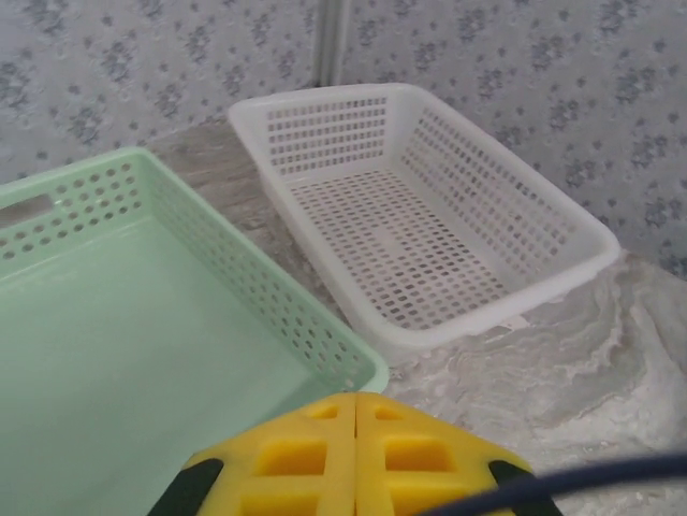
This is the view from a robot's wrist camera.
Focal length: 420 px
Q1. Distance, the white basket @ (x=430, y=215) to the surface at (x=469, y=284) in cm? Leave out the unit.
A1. 11.3

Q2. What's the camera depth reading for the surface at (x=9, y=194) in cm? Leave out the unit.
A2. 34.7

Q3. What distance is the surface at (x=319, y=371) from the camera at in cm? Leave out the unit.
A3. 34.5

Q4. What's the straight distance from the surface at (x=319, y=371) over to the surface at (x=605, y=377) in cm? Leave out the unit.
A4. 27.7

